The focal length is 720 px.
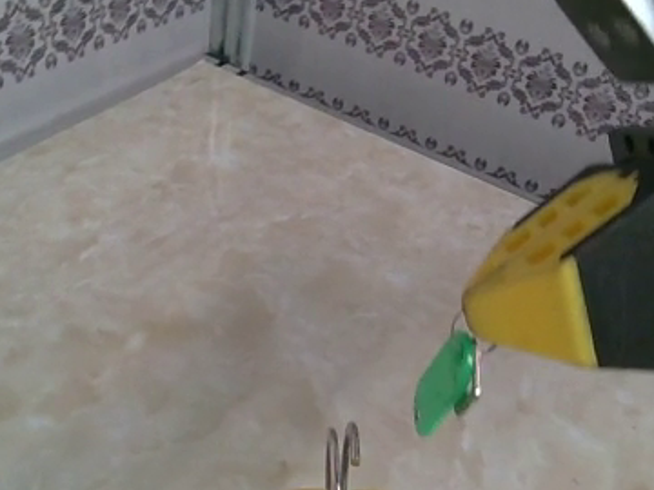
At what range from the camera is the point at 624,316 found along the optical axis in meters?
0.201

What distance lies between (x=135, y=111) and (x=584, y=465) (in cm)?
49.3

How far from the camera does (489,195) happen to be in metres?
0.665

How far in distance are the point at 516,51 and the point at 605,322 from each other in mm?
553

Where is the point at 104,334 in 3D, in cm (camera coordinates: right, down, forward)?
(-14.3, 5.8, 45.8)

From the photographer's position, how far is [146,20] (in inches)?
28.76

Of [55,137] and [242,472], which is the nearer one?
[242,472]

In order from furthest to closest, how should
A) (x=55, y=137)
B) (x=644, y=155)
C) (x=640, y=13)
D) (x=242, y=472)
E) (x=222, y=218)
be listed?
(x=55, y=137) > (x=222, y=218) > (x=242, y=472) > (x=644, y=155) > (x=640, y=13)

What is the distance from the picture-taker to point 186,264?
1.716 feet

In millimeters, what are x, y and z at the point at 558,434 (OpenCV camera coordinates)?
(148, 122, 452)

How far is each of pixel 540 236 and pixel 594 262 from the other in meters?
0.027

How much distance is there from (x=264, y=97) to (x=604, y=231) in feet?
1.914

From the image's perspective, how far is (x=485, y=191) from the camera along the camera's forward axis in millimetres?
670

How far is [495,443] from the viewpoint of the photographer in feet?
1.437

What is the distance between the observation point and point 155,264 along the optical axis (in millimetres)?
518

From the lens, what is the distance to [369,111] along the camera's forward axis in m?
0.817

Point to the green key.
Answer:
(445, 383)

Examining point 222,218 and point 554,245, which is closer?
point 554,245
